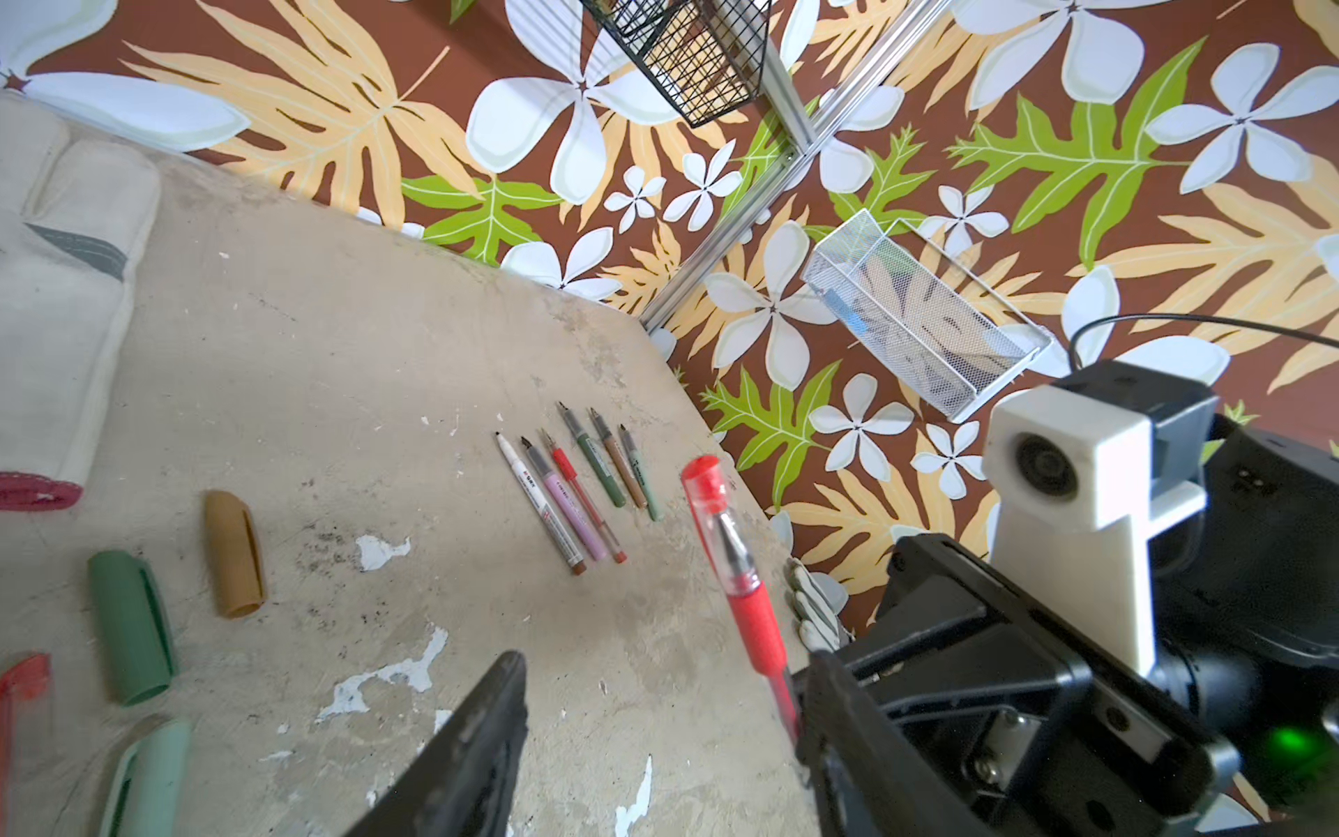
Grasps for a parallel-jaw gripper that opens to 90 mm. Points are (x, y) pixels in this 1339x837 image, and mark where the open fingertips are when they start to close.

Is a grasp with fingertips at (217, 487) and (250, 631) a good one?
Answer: Yes

